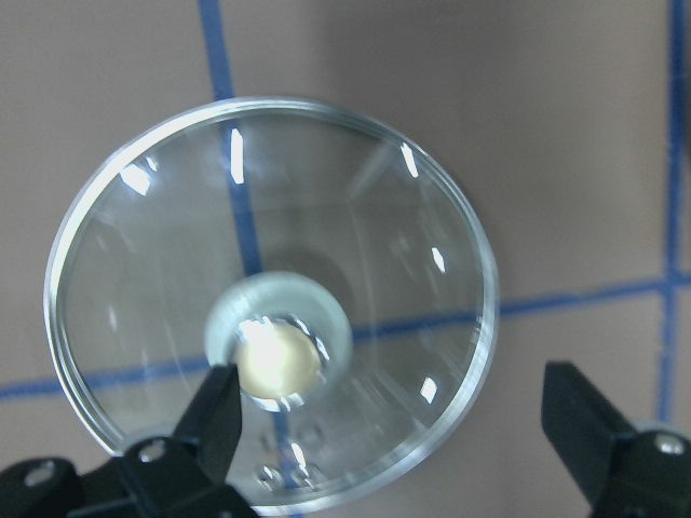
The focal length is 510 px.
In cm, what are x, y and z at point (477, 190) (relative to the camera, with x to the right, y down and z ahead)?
(7.4, -4.0, 30.4)

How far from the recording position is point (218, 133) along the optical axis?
10.86 inches

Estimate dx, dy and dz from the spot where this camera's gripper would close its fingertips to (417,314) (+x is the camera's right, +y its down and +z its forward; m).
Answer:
(0.027, -0.003, 0.152)

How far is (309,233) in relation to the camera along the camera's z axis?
0.964 ft

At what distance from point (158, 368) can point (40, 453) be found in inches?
3.60

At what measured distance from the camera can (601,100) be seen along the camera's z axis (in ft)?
0.96

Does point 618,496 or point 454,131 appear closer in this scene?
point 618,496

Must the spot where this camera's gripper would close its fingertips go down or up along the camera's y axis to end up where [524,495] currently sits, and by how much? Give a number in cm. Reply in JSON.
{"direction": "down", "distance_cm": 13.4}

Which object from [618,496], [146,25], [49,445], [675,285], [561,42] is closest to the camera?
[618,496]

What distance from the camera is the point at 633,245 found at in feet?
1.05

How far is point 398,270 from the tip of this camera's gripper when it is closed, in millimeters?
149

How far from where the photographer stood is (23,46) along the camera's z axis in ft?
0.84

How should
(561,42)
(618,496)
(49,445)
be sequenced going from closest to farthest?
(618,496) < (561,42) < (49,445)

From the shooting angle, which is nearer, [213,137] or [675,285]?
[213,137]

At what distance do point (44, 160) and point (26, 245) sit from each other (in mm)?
48

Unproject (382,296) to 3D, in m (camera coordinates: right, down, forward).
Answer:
(0.017, 0.024, 0.306)

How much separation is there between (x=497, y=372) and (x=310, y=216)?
0.525 ft

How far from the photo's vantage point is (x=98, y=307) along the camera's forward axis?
29.1 centimetres

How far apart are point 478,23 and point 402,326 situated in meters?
0.18

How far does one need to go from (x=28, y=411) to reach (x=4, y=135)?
0.525ft

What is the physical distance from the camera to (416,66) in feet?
0.93

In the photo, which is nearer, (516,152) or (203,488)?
(203,488)

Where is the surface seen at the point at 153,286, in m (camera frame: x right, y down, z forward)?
(-0.116, 0.017, 0.293)

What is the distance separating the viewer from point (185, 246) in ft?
0.95

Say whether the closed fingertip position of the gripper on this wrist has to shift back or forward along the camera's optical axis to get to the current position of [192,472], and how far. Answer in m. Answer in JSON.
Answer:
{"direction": "back", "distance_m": 0.063}

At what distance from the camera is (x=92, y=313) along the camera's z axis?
29.1cm

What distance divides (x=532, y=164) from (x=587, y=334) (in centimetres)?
12.1
